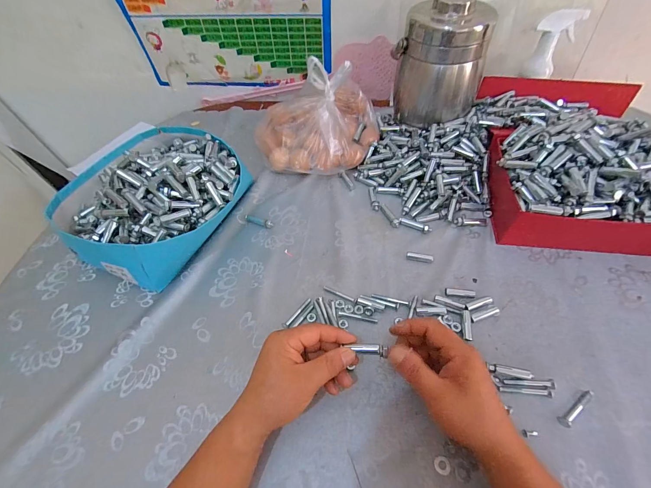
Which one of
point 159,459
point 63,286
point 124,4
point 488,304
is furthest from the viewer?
point 124,4

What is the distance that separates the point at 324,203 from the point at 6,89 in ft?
3.50

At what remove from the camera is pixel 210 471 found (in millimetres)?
262

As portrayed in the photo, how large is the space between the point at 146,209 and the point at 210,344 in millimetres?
218

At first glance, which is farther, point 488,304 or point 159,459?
point 488,304

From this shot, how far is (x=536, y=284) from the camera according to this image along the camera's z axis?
17.17 inches

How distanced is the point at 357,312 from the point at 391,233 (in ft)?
0.51

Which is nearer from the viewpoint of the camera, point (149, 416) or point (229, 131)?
point (149, 416)

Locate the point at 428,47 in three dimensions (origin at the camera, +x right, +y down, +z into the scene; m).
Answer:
(0.182, -0.347, 0.526)

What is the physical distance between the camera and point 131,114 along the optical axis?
2.973 feet

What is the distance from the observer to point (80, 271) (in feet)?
1.62

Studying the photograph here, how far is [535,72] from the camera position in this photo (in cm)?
61.1

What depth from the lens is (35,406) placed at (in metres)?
0.37

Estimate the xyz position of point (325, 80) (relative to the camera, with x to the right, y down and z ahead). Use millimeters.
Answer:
(0, -292, 531)

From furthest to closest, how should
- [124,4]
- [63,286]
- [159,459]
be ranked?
[124,4] → [63,286] → [159,459]

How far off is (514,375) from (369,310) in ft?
0.61

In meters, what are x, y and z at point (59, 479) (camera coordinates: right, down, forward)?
(-0.292, 0.259, 0.326)

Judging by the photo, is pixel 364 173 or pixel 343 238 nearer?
pixel 343 238

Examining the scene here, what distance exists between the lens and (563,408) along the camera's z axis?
341 mm

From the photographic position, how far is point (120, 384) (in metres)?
0.39

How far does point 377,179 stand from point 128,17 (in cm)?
67.1

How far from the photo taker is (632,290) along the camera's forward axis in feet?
1.38

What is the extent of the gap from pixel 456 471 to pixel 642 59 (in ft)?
3.06
